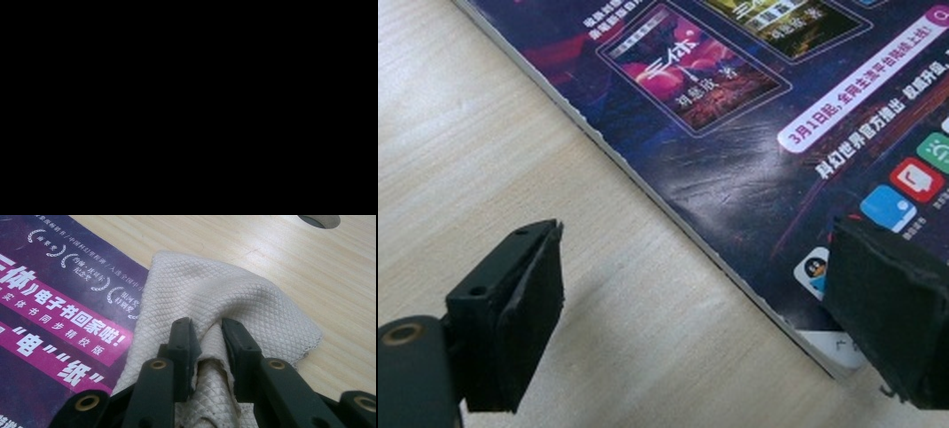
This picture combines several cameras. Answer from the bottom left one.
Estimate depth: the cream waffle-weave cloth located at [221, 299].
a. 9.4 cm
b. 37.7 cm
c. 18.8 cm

a

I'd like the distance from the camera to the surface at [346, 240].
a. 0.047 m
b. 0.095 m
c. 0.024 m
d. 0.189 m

d

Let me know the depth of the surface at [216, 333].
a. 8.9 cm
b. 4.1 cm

a

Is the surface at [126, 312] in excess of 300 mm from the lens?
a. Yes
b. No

b

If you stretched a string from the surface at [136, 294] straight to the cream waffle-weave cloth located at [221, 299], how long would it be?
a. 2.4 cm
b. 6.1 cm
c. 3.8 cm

b

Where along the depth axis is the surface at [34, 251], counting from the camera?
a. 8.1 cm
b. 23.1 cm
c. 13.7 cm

c

